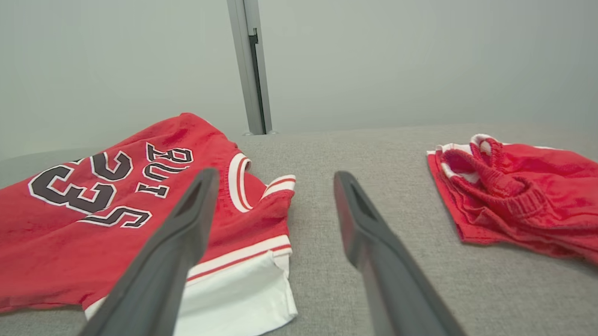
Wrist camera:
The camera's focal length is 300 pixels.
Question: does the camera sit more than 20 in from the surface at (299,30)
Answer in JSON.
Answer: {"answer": true}

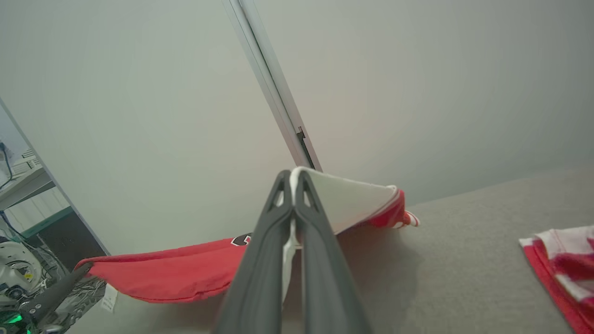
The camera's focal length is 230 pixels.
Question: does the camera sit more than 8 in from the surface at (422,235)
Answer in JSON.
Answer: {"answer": true}

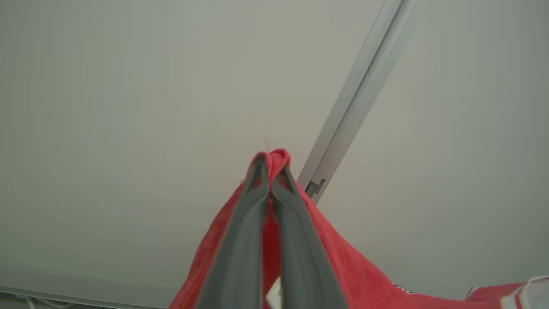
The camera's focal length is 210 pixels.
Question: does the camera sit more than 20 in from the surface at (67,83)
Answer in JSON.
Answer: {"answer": false}

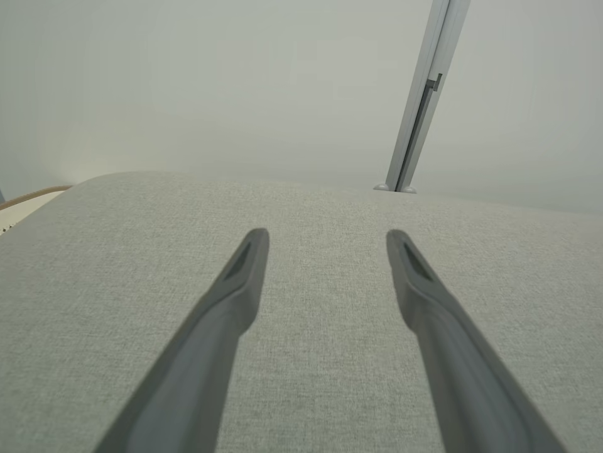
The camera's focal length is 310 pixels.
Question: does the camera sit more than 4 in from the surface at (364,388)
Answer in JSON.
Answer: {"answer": true}

